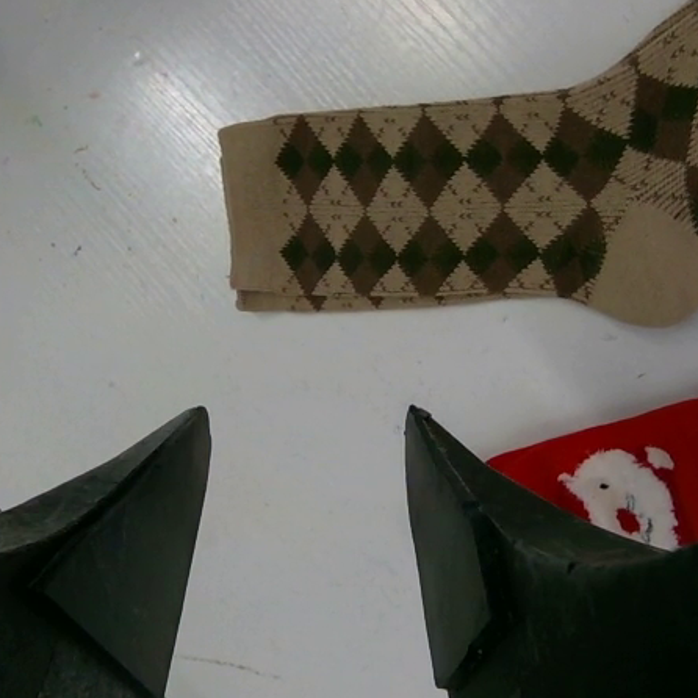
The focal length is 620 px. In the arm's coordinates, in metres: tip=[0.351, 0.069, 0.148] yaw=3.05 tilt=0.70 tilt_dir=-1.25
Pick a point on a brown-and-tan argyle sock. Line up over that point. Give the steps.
Brown-and-tan argyle sock: at (612, 193)
Where the gripper would land: (417, 318)
Offset right in the picture ≈ 0.074 m
Offset up in the picture ≈ 0.055 m
Picture right, in the arm's axes = (cos(yaw), sin(yaw)) = (cos(3.05), sin(3.05)) = (-0.996, 0.091)
Picture up, in the arm's axes = (-sin(yaw), cos(yaw)) = (-0.091, -0.996)
Move = offset right * picture right + offset up * picture up = 0.074 * (-0.996, 0.091) + 0.055 * (-0.091, -0.996) = (-0.079, -0.048) m
Target = tip + move = (0.351, 0.069) + (-0.079, -0.048) = (0.272, 0.021) m
Distance to move = sqrt((-0.079)^2 + (-0.048)^2) = 0.092 m
Lined up to begin with (within 0.02 m)? 0.092 >= 0.02, so no
